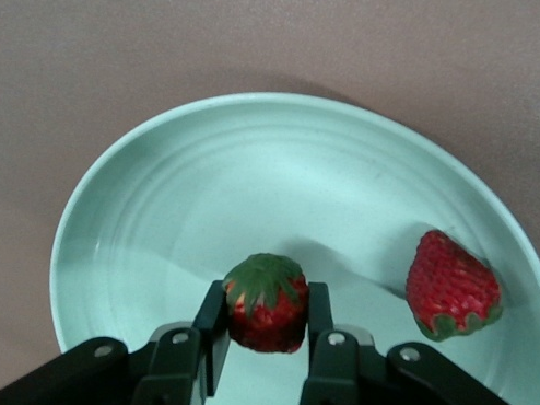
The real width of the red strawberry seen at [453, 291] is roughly 0.029 m.
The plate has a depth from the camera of 0.165 m.
